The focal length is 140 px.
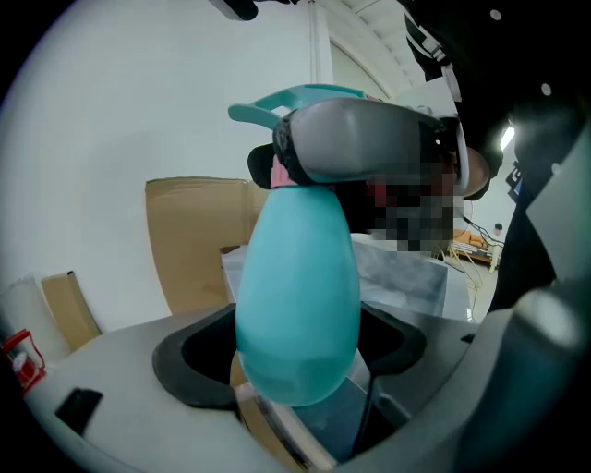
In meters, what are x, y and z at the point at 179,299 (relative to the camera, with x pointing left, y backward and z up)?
(0.405, -0.375, -0.224)

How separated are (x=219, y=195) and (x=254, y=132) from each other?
253 mm

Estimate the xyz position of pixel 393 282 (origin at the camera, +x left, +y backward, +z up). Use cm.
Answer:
(-33.1, -40.7, -16.0)

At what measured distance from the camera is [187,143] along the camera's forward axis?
1.016ft

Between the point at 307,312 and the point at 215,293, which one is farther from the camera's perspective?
the point at 215,293

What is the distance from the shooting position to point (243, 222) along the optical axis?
0.45 metres

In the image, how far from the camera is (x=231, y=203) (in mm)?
417

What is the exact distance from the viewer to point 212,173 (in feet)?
1.24

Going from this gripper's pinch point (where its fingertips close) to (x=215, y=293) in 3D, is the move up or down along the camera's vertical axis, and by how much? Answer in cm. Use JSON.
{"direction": "down", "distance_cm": 15.3}

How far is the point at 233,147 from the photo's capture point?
39.0 centimetres

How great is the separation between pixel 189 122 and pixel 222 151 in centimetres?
14.2

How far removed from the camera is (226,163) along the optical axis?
1.290ft

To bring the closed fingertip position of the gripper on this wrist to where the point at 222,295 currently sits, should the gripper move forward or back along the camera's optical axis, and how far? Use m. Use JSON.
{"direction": "forward", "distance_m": 0.337}

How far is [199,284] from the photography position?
401mm

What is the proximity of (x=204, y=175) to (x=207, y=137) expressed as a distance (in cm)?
12.2

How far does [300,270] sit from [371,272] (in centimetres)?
50.6

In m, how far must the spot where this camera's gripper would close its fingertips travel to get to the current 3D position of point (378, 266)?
0.45

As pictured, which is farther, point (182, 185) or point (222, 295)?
point (222, 295)

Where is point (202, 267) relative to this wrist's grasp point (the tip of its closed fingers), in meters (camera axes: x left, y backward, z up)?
(0.314, -0.290, -0.052)

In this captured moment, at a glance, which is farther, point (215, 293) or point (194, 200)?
point (215, 293)

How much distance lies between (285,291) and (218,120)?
537mm

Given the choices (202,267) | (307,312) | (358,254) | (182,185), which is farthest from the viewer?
(358,254)

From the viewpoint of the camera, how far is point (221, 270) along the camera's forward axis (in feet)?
1.42

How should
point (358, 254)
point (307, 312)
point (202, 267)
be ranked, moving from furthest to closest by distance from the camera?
point (358, 254)
point (202, 267)
point (307, 312)

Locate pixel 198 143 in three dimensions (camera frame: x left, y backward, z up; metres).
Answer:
(0.299, -0.327, 0.279)

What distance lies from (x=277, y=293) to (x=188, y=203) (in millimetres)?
436

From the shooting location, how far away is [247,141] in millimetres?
410
